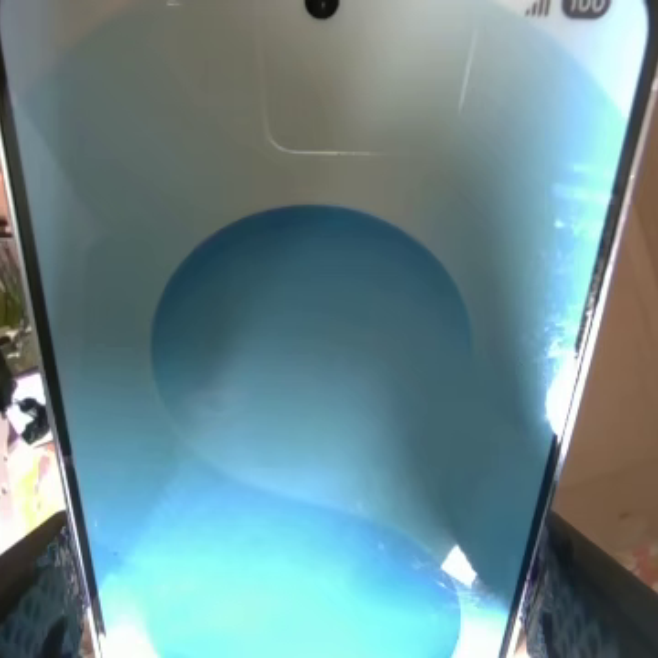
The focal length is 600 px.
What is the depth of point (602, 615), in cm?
6.9
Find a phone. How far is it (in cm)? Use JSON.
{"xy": [320, 174], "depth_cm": 6.5}
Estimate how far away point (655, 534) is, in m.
0.970
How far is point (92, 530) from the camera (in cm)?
8.5
